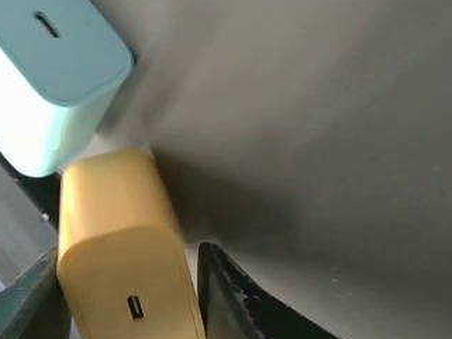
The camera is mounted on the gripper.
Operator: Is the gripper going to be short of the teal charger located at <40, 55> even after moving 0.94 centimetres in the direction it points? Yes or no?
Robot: yes
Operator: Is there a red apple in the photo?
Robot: No, there isn't one.
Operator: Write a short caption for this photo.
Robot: Two pastel chargers beside a dark gripper
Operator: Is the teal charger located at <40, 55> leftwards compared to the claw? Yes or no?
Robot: yes
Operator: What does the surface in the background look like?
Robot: It is a plain, smooth, greyish-brown surface with soft shadows.
